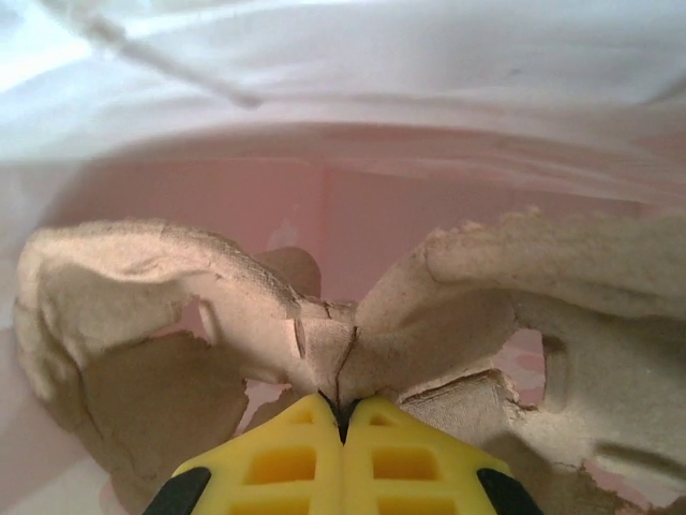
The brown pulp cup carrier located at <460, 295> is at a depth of 3.6 inches.
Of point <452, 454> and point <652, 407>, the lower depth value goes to point <452, 454>.
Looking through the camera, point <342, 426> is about 3.1 inches away.
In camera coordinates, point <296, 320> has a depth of 3.4 inches.
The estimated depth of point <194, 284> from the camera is 4.1 inches.
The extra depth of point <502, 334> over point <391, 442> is 1.1 inches.
